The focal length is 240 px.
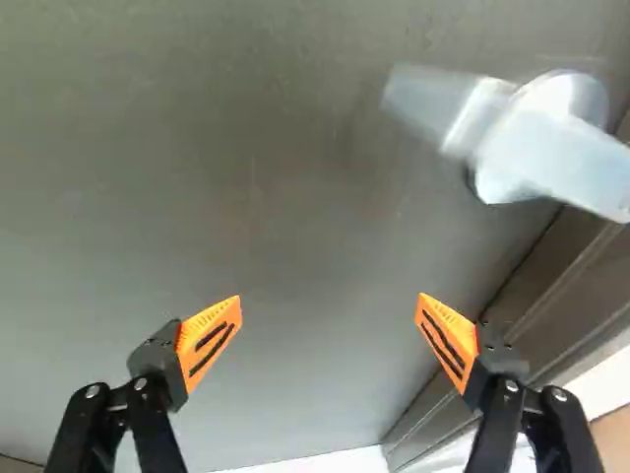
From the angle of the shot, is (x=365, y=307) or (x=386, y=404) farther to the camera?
(x=386, y=404)

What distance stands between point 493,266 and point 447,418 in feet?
1.056

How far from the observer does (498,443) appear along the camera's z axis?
0.081 metres

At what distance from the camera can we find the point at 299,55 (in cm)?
10.9

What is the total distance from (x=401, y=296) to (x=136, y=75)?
252 mm

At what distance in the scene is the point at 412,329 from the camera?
11.57 inches

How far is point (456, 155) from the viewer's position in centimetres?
15.2

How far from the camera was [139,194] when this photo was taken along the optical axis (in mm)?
140

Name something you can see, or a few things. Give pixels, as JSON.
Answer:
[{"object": "handle", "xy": [532, 133]}]

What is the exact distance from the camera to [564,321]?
0.203 m

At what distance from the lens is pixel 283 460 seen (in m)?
0.727

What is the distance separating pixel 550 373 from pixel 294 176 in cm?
30.1

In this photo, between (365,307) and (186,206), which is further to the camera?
(365,307)

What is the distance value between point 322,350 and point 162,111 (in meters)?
0.277

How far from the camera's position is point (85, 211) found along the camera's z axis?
0.142 meters

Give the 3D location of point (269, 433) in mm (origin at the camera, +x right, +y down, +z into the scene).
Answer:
(-116, 400, 500)

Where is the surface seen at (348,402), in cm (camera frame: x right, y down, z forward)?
(4.8, 29.4, 44.2)

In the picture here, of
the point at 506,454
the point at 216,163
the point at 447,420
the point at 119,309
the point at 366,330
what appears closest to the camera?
the point at 506,454
